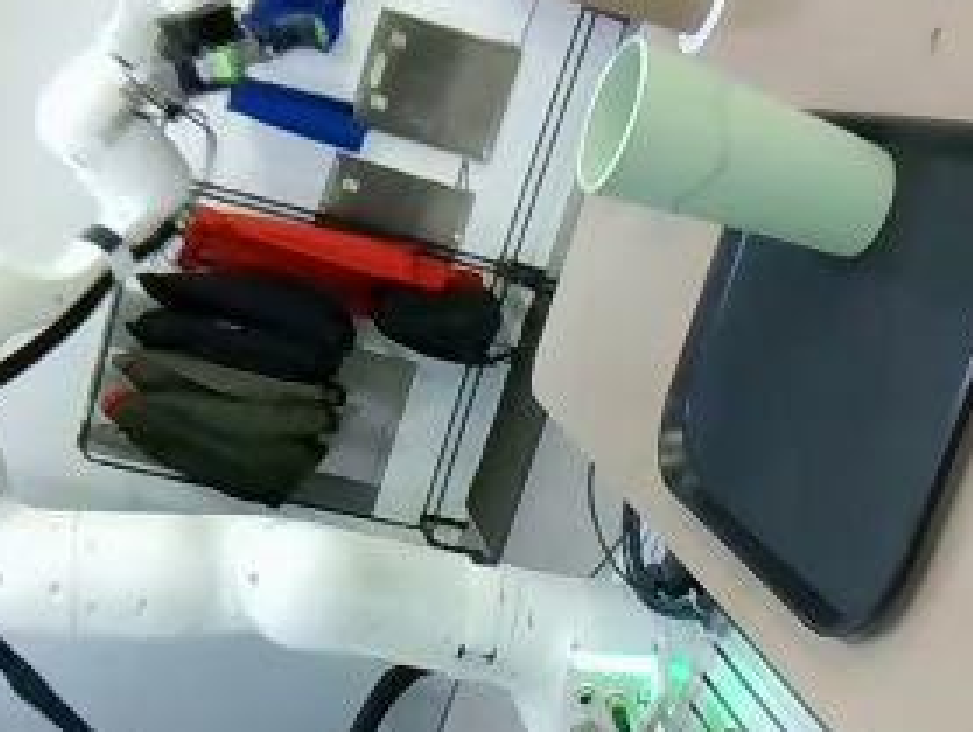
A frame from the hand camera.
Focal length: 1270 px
- Does dragging the black rounded-square tray at (831,380) leftward take it away from the middle of the image?
= no
- To tow the black rounded-square tray at (831,380) closer to the centre of the photo, which side of it should the rope be tied to, left or right?
= left
